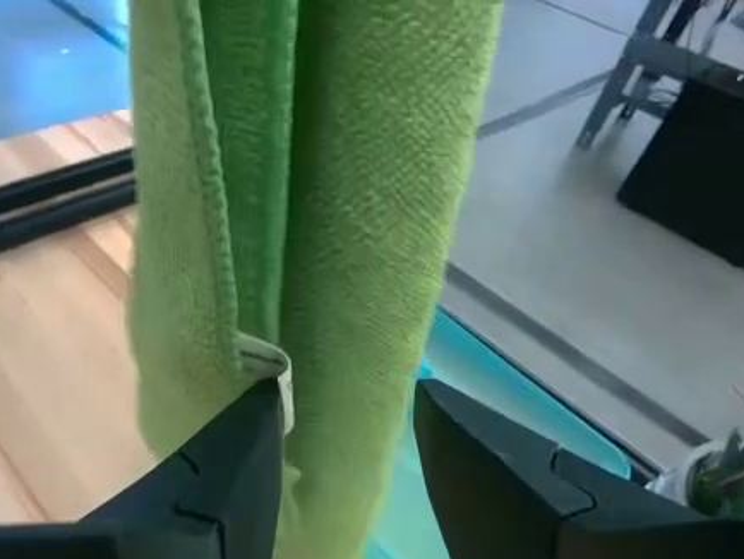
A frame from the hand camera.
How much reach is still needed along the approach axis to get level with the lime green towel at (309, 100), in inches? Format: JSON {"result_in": 0.4}
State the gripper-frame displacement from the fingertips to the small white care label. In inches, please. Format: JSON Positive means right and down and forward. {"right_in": -0.8, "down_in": -0.3, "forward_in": 0.2}
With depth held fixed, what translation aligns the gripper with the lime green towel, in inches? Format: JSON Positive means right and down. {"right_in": -0.4, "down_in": -2.2}
